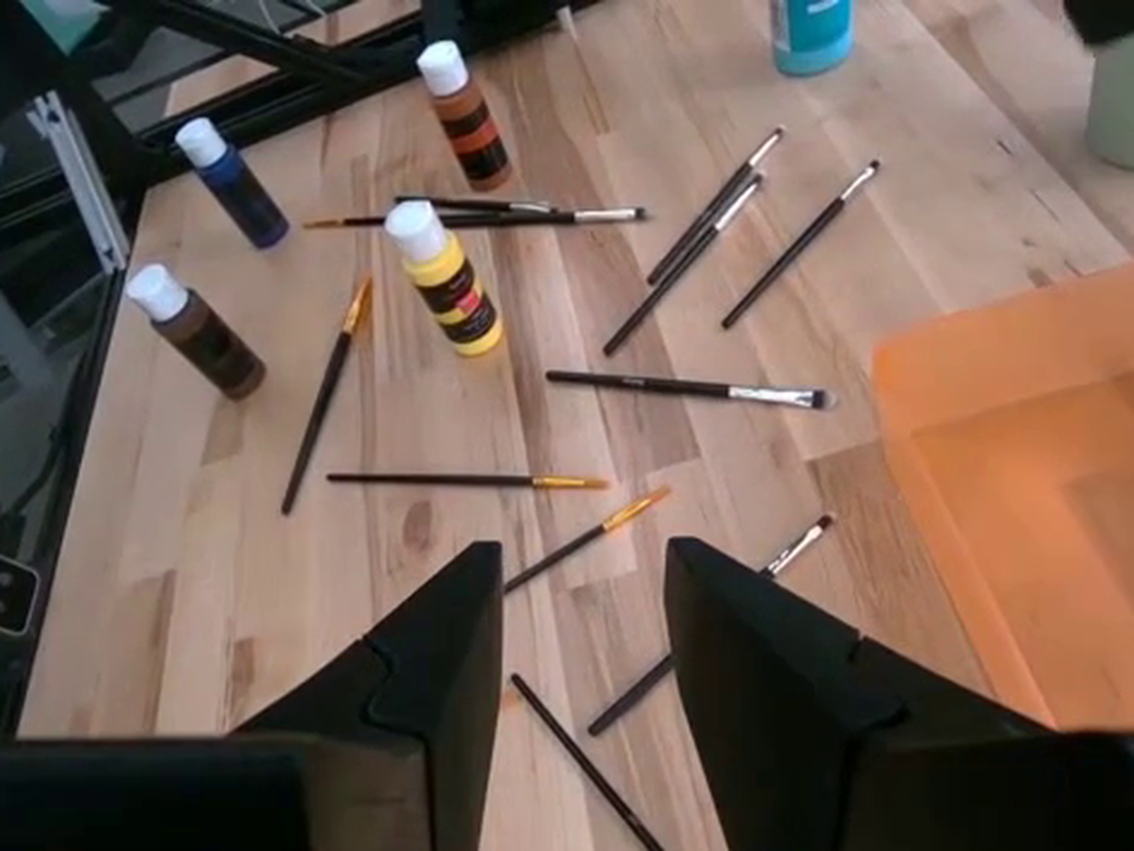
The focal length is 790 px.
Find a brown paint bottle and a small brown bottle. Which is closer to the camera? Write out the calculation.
Brown paint bottle: at (462, 106), depth: about 50.2 cm
Small brown bottle: at (178, 311), depth: about 45.6 cm
Compare the depths: 45.6 < 50.2
Closer: small brown bottle
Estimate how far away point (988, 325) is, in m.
0.308
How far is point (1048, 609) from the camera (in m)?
0.302
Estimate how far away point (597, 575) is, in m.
0.369
